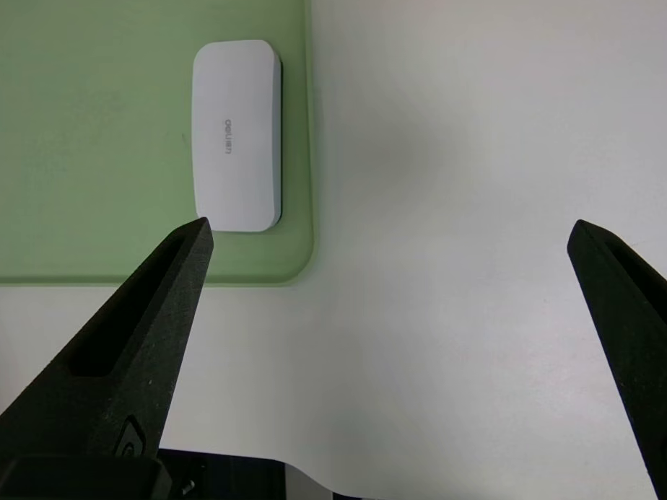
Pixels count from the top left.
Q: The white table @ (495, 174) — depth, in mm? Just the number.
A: 312
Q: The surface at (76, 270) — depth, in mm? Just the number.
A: 403
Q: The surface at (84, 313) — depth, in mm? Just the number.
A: 408
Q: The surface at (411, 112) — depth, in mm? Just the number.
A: 323
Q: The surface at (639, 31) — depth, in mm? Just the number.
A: 284
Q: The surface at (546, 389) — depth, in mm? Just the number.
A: 314
